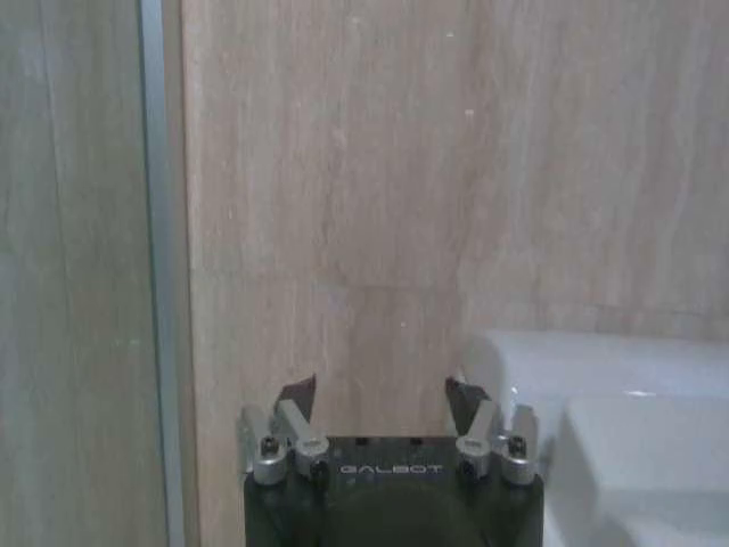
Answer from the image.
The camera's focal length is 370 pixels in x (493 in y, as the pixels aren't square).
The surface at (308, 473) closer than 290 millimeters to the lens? Yep
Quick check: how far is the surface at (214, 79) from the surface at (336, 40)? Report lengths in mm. 156
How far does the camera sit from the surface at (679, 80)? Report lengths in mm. 468
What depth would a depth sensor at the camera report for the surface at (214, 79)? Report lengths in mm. 457
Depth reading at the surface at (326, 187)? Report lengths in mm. 481
